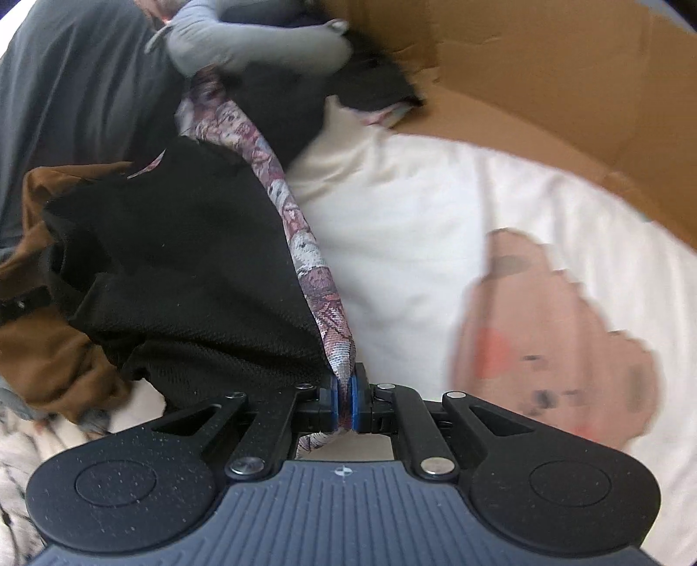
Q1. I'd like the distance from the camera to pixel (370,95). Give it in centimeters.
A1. 35.8 centimeters

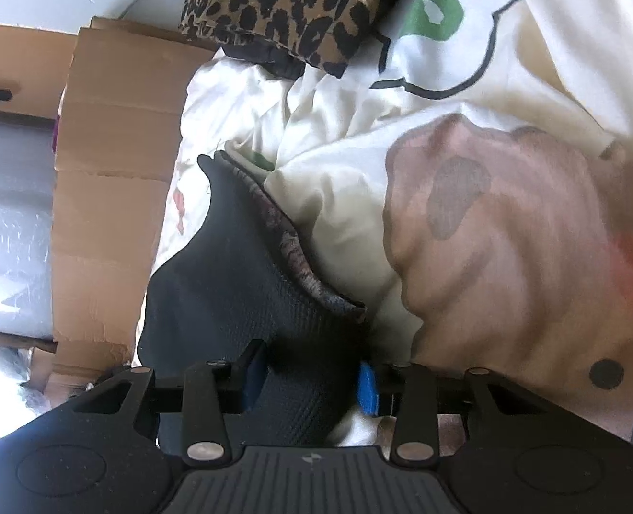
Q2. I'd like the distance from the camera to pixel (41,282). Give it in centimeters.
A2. 62.1 centimeters

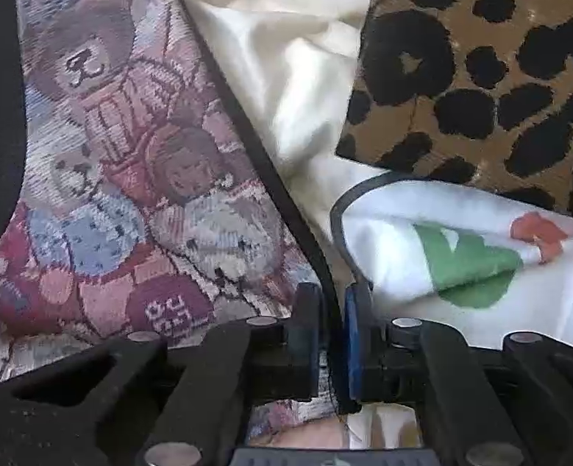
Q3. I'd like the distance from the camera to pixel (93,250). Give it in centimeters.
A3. 16.6 centimeters

